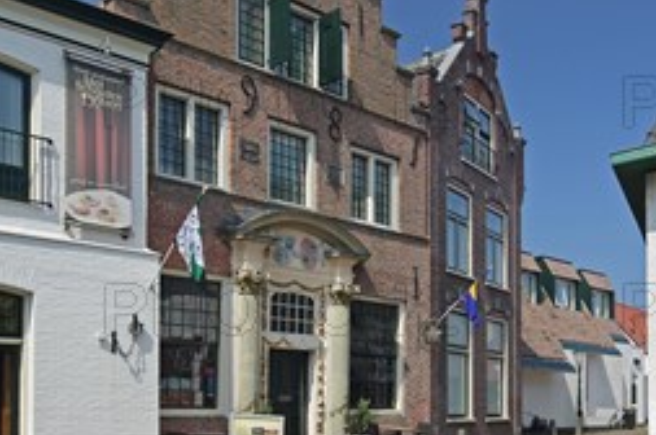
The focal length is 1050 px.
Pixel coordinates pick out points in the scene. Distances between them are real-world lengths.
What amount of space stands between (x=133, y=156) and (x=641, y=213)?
981 cm

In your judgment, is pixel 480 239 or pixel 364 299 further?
pixel 480 239

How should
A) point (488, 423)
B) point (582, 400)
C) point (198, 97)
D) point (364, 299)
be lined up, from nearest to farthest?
point (198, 97) < point (364, 299) < point (488, 423) < point (582, 400)

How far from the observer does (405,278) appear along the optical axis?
24571 mm

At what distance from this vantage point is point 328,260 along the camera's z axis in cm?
2169

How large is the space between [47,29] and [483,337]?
16000 millimetres

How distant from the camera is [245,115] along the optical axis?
2036 centimetres

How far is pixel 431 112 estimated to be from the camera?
2599 cm

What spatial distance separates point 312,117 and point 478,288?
8576 millimetres

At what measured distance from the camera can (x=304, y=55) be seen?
2230 cm

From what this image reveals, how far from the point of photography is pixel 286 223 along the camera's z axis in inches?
807

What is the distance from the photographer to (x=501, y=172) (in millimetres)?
30897

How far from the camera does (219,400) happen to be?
19.4 meters

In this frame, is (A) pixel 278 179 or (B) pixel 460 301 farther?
(B) pixel 460 301

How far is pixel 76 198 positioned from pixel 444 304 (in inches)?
484

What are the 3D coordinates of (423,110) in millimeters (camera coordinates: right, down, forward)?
(2358, -2642, 25557)

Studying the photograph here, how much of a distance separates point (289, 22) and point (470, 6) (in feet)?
32.4

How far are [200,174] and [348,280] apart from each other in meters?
4.26

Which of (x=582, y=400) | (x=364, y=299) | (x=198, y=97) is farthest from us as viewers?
(x=582, y=400)

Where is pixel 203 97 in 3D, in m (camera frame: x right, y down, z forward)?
(-2.31, -2.25, 19.54)

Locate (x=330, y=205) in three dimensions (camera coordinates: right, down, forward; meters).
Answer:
(0.06, -0.26, 22.30)

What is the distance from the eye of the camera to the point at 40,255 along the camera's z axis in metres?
15.6

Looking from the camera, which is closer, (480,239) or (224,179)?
(224,179)
